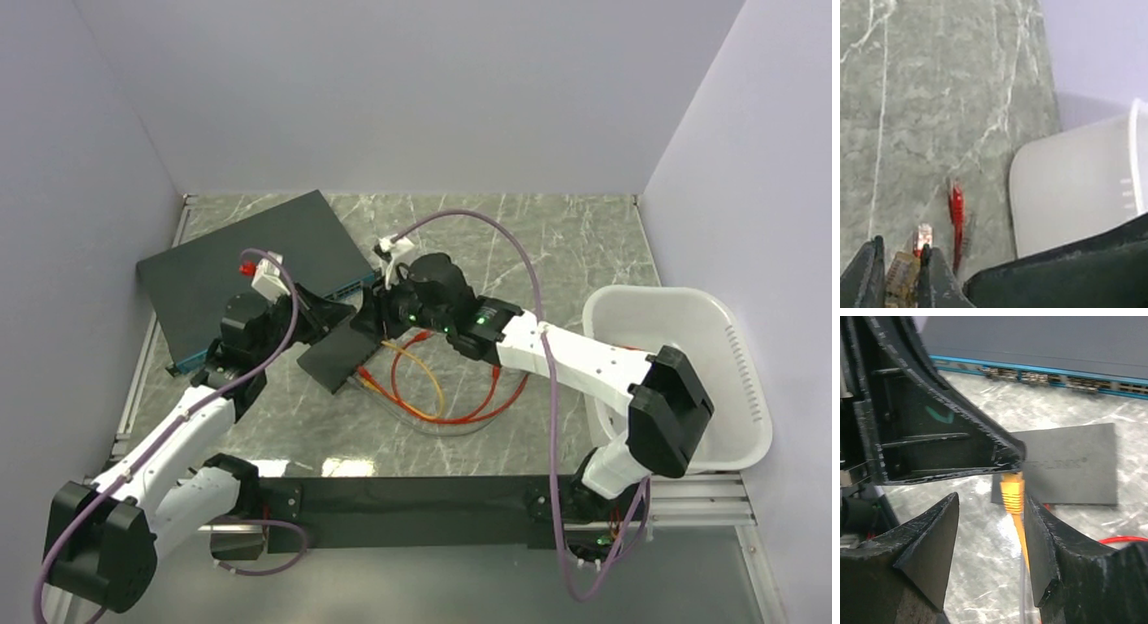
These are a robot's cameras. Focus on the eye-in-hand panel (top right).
how far behind the spot at pixel (x=951, y=195), depth-wise, is the spot at pixel (x=1031, y=176), in cm?
=> 9.3 cm
how far behind the spot at pixel (x=849, y=213), depth-wise, is the spot at pixel (x=980, y=176), in cm?
=> 18.5 cm
Can you tell how far the spot at pixel (x=1117, y=161) is from the camera, in cm?
=> 56.2 cm
I'm checking: the spot at pixel (x=1087, y=201) further than 36 cm from the camera?
=> yep
How far back from the lens is the spot at pixel (x=1025, y=165), in cm?
=> 64.4 cm
